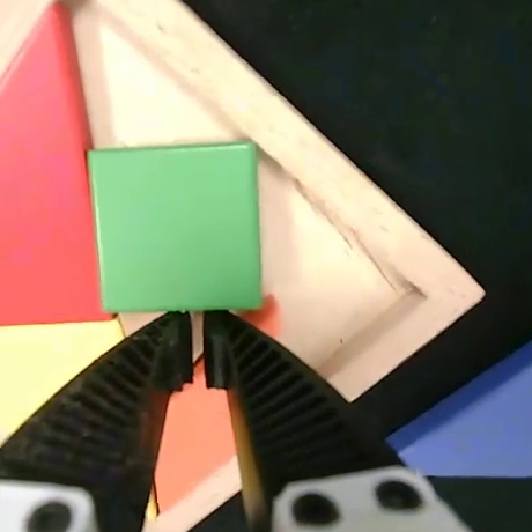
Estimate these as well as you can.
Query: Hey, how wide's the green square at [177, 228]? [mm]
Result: 35
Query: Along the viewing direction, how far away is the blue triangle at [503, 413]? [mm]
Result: 134
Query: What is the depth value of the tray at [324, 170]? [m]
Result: 0.112
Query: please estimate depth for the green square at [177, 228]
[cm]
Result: 11.3
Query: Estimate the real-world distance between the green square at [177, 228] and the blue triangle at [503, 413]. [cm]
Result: 9.5
